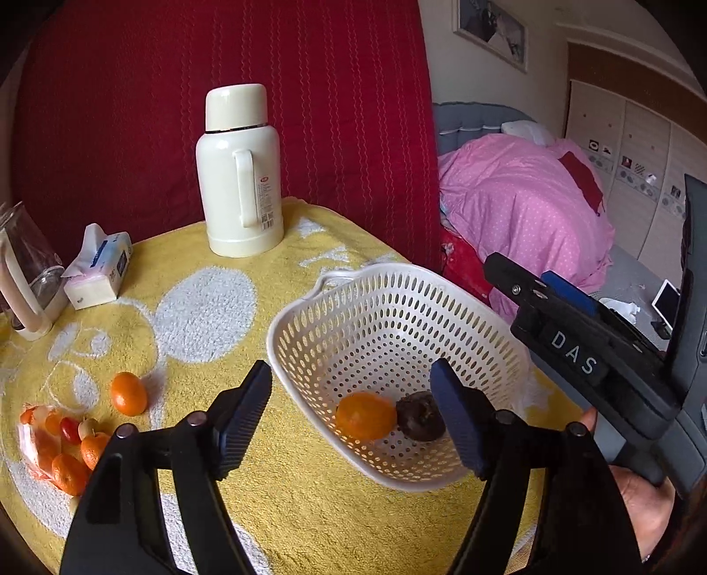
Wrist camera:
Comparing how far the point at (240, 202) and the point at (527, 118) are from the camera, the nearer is the point at (240, 202).
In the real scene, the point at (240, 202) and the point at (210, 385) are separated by 21.3 centimetres, point to point.
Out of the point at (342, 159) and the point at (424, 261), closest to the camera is the point at (342, 159).
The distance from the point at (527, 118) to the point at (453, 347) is 241.3 centimetres.
